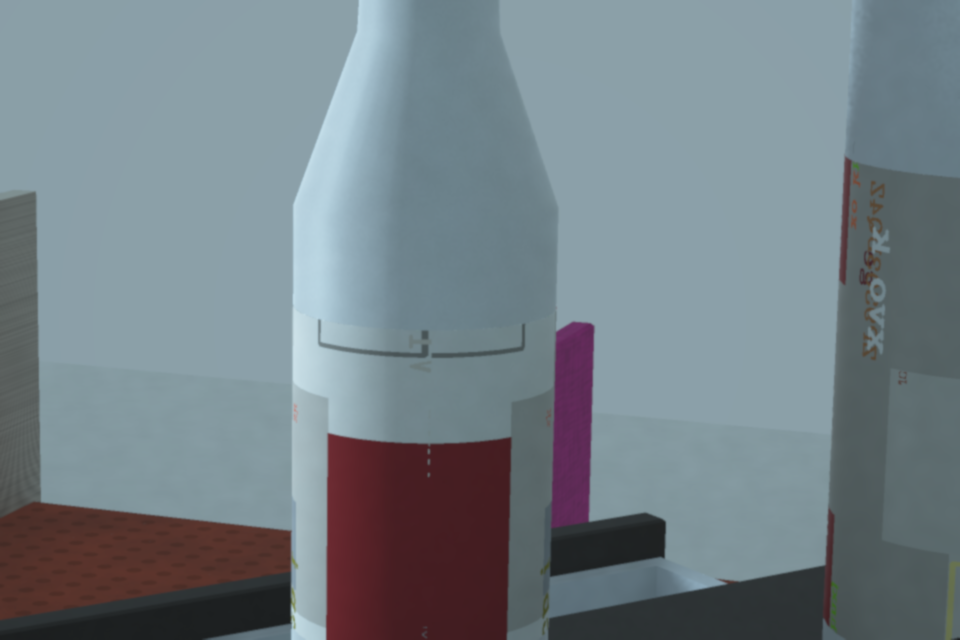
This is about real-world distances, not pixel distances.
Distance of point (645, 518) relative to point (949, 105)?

386 mm

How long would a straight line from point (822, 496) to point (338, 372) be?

4401 mm

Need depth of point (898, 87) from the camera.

533 mm

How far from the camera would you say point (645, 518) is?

890 mm

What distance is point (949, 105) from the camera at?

525 mm

